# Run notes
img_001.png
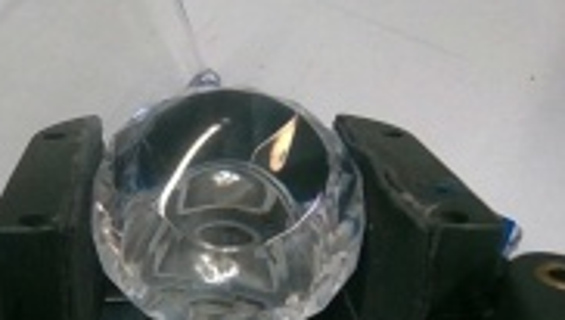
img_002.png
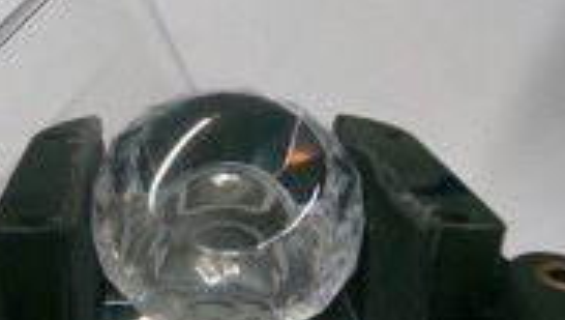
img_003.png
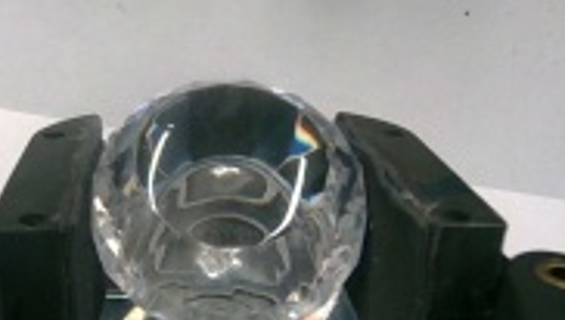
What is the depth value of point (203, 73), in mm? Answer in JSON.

{"result_mm": 174}

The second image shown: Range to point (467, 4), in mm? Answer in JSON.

{"result_mm": 308}

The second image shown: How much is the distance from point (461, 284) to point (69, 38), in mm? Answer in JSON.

{"result_mm": 144}

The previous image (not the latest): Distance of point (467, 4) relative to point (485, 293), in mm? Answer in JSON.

{"result_mm": 248}

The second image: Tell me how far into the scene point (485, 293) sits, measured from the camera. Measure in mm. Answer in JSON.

{"result_mm": 80}

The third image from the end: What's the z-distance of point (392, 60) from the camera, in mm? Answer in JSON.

{"result_mm": 210}

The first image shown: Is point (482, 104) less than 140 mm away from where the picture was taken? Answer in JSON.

{"result": false}

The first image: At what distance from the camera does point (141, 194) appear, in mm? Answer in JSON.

{"result_mm": 82}

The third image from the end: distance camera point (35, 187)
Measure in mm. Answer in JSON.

{"result_mm": 83}

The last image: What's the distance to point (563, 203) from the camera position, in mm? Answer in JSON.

{"result_mm": 163}

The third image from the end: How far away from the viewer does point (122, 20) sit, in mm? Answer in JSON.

{"result_mm": 206}

